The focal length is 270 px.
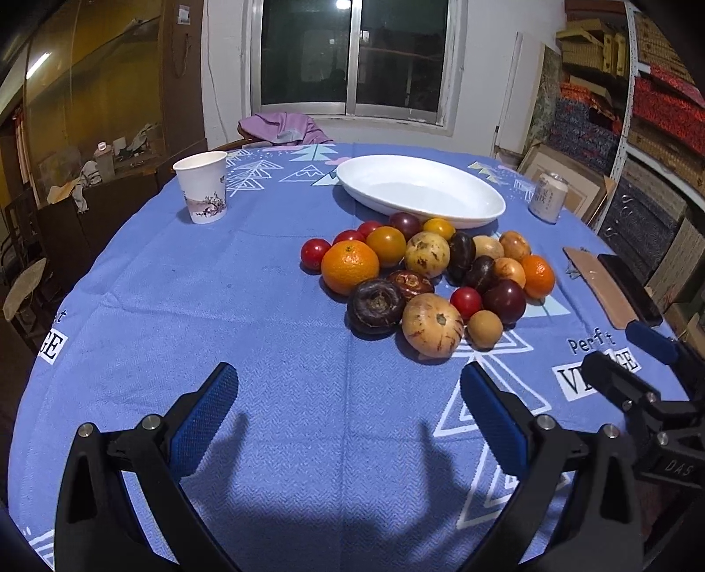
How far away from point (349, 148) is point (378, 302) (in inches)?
20.05

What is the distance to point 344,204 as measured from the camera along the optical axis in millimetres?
358

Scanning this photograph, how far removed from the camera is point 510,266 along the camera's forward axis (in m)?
0.223

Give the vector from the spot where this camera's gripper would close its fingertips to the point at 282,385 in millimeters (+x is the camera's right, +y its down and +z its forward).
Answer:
(-42, 27, 32)

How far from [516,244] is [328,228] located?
219 mm

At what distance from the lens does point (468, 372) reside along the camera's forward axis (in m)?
0.101

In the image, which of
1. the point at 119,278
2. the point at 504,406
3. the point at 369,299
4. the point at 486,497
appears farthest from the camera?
the point at 119,278

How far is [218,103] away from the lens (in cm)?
106.3

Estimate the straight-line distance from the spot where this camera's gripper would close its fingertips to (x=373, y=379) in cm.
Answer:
5.1

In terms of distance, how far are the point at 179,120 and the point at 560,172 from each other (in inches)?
75.27

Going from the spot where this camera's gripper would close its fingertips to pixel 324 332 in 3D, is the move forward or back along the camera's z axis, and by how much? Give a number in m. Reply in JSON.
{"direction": "forward", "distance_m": 0.068}

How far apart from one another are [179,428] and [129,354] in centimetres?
16.0

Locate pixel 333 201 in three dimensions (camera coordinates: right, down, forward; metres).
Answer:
(-0.021, -0.123, 0.364)

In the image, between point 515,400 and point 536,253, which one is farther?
point 536,253

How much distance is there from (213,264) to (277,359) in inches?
5.31

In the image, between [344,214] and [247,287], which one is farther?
[344,214]

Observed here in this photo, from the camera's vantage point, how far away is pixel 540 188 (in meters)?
0.379

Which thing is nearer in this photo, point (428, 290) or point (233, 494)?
point (233, 494)

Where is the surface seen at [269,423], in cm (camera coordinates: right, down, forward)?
(-4.7, 7.9, 14.3)

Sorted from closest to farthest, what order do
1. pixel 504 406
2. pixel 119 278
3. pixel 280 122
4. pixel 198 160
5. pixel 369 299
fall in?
pixel 504 406, pixel 369 299, pixel 119 278, pixel 198 160, pixel 280 122

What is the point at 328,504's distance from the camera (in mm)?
109

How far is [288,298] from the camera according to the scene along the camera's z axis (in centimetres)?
22.3

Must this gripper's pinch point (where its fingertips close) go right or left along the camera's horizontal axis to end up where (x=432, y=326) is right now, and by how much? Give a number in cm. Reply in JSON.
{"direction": "right", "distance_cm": 5.5}

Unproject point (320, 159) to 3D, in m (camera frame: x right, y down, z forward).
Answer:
(-0.056, -0.271, 0.515)

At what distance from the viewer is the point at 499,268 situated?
227 millimetres

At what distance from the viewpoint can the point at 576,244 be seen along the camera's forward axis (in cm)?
34.6

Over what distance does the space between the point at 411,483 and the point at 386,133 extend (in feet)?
5.033
